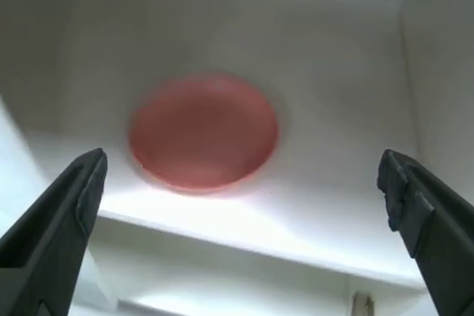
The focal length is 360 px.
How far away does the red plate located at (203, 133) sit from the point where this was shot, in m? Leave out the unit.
0.407
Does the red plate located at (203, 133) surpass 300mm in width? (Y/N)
N.
